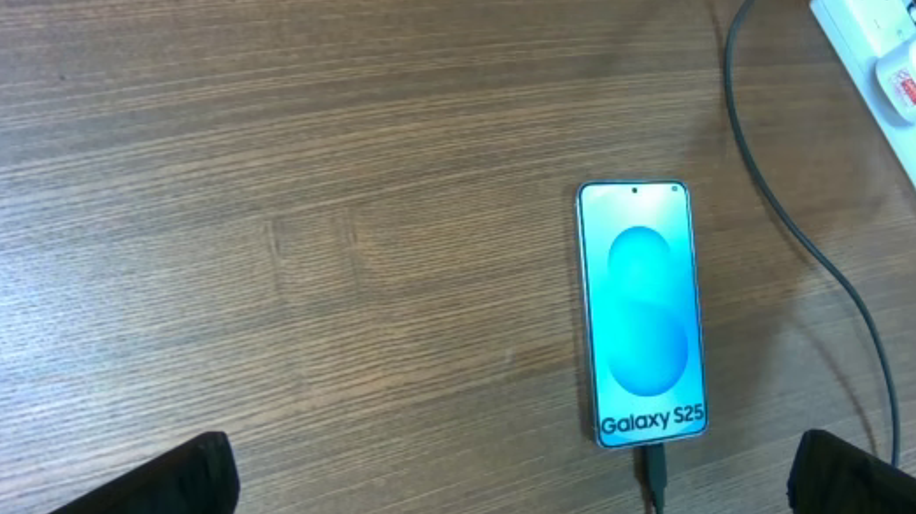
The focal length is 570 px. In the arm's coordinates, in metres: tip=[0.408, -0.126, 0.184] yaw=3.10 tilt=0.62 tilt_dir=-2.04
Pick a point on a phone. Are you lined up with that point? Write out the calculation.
Phone: pixel (634, 213)
Where the gripper would land if it went straight down: (398, 367)
Offset right in the image: about 0.129 m
Offset up in the image: about 0.085 m
Image right, in the arm's axes = (cos(yaw), sin(yaw)) = (cos(3.10), sin(3.10)) = (-0.999, 0.042)
Image up, in the arm's axes = (-sin(yaw), cos(yaw)) = (-0.042, -0.999)
Move = offset right * image right + offset up * image up = 0.129 * (-0.999, 0.042) + 0.085 * (-0.042, -0.999) = (-0.132, -0.079) m
Target = tip + move = (0.408, -0.126) + (-0.132, -0.079) = (0.276, -0.205) m
Length of the move = sqrt((-0.132)^2 + (-0.079)^2) = 0.154 m
Lined up (within 0.02 m)? 0.154 >= 0.02, so no
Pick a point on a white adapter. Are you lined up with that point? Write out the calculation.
White adapter: pixel (864, 7)
Where the gripper would land if it went straight down: (398, 367)
Offset right in the image: about 0.287 m
Offset up in the image: about 0.227 m
Image right, in the arm's axes = (cos(yaw), sin(yaw)) = (cos(3.10), sin(3.10)) = (-0.999, 0.042)
Image up, in the arm's axes = (-sin(yaw), cos(yaw)) = (-0.042, -0.999)
Move = offset right * image right + offset up * image up = 0.287 * (-0.999, 0.042) + 0.227 * (-0.042, -0.999) = (-0.296, -0.215) m
Target = tip + move = (0.408, -0.126) + (-0.296, -0.215) = (0.112, -0.341) m
Length of the move = sqrt((-0.296)^2 + (-0.215)^2) = 0.366 m
Lined up (within 0.02 m)? 0.366 >= 0.02, so no
